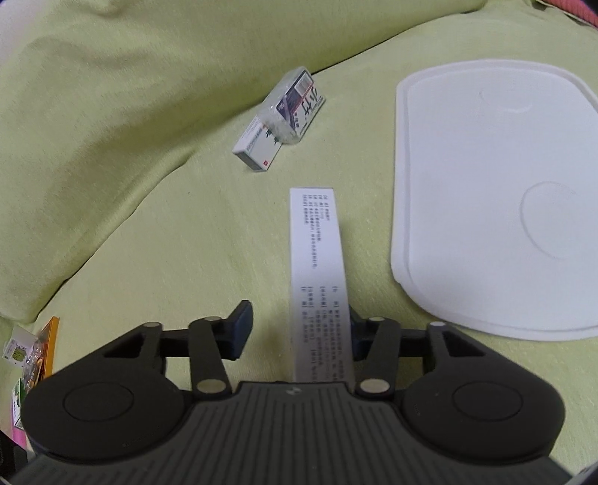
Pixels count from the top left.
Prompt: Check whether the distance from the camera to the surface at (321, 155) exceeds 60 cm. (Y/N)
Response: N

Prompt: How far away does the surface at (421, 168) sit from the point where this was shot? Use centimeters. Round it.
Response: 19 cm

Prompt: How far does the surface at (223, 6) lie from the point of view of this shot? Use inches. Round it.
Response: 12 in

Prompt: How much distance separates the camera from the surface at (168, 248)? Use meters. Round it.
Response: 0.32 m

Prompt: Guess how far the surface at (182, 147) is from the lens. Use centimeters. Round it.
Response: 45 cm

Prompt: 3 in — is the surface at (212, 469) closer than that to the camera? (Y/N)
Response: Y

